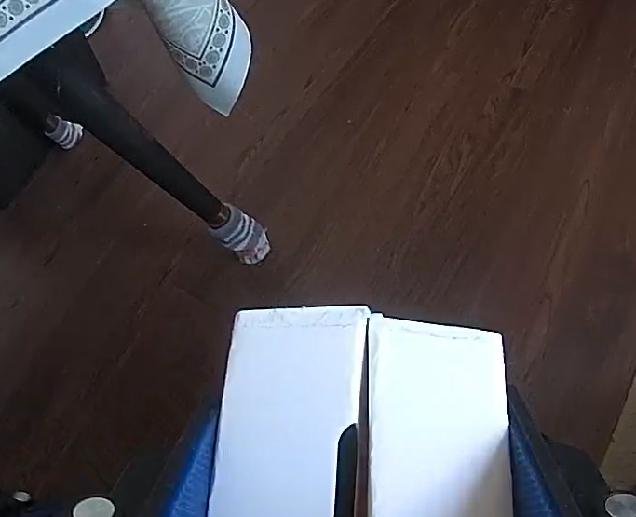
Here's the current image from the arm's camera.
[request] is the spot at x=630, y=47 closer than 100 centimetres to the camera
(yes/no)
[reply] yes
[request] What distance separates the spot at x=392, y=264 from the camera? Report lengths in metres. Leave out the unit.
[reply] 0.691
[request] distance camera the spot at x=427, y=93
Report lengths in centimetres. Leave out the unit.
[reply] 82.5
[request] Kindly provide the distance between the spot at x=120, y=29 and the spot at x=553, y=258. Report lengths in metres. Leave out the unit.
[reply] 1.112
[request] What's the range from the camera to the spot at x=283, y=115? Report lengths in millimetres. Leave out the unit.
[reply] 888
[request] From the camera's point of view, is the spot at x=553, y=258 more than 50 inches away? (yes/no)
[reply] no
